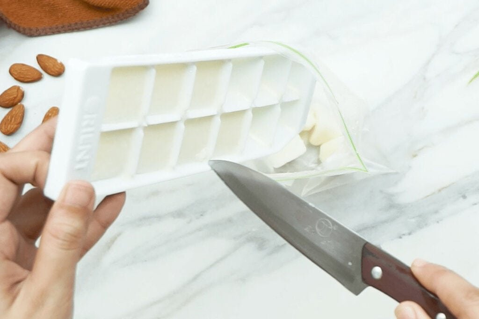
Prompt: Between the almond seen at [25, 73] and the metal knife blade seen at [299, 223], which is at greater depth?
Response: the almond

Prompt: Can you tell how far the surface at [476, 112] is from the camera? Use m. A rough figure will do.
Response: 0.64 m

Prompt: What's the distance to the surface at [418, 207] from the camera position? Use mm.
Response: 638 mm

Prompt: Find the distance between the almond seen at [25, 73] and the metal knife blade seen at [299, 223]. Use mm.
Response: 233 mm

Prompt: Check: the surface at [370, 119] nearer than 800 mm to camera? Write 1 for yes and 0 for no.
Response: 1

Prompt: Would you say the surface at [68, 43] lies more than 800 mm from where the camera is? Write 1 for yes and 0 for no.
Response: 0

